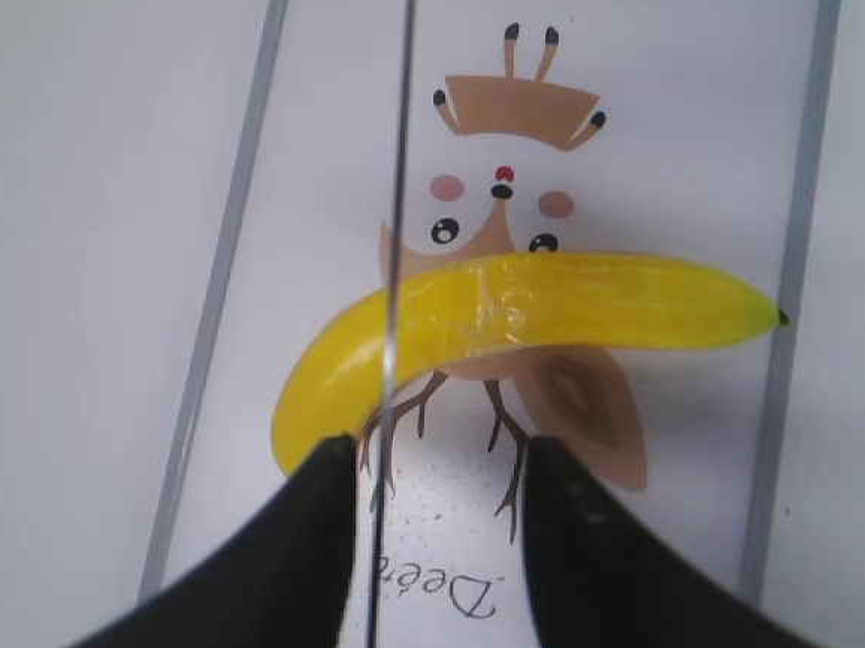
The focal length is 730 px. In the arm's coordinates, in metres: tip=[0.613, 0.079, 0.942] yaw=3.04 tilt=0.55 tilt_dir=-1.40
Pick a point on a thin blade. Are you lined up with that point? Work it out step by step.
Thin blade: pixel (399, 188)
Going straight down, the gripper lands at: (502, 458)
Error right in the picture: about -0.039 m
Error up in the picture: about 0.104 m
Picture right, in the arm's axes = (cos(yaw), sin(yaw)) = (cos(3.04), sin(3.04)) = (-0.995, 0.101)
Picture up, in the arm's axes = (-sin(yaw), cos(yaw)) = (-0.101, -0.995)
Move = error right * picture right + error up * picture up = -0.039 * (-0.995, 0.101) + 0.104 * (-0.101, -0.995) = (0.028, -0.107) m
Goal = tip + move = (0.613, 0.079) + (0.028, -0.107) = (0.641, -0.028) m
Distance to move = sqrt(0.028^2 + (-0.107)^2) = 0.111 m
Lined up (within 0.02 m)? 0.111 >= 0.02, so no
